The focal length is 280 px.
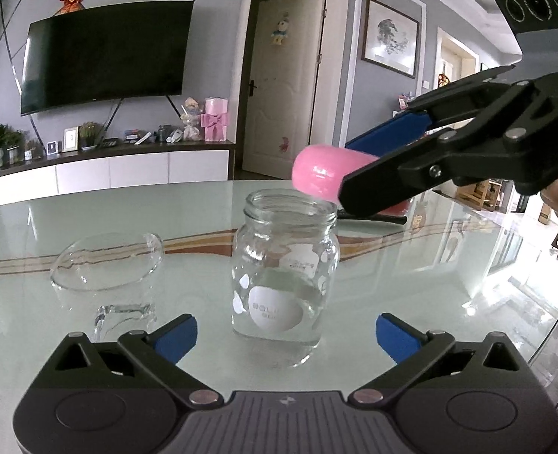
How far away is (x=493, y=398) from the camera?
0.043m

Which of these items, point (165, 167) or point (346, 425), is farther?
point (165, 167)

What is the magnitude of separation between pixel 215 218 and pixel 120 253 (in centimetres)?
17.0

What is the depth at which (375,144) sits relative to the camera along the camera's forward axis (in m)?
0.157

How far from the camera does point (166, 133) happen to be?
6.834 feet

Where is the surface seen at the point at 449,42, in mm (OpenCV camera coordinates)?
(2775, -3170, 3251)

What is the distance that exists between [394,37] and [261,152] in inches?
102.47

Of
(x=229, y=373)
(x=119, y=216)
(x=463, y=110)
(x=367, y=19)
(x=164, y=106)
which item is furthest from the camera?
(x=367, y=19)

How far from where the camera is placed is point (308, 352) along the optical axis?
0.195 m

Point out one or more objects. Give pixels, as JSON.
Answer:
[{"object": "clear glass bowl", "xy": [105, 263]}, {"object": "glass table", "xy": [415, 290]}, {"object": "clear glass jar", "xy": [284, 275]}, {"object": "pink dotted cap", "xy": [318, 173]}]

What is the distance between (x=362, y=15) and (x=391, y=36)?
1.737 feet

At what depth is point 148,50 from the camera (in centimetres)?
185.0

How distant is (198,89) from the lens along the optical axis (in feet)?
7.314

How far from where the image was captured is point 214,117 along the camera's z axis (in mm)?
2171

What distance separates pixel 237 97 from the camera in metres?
2.425

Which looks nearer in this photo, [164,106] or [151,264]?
[151,264]

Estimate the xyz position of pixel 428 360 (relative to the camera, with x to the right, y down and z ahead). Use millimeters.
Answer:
(45, 39, 68)

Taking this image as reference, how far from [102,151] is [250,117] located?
2464mm
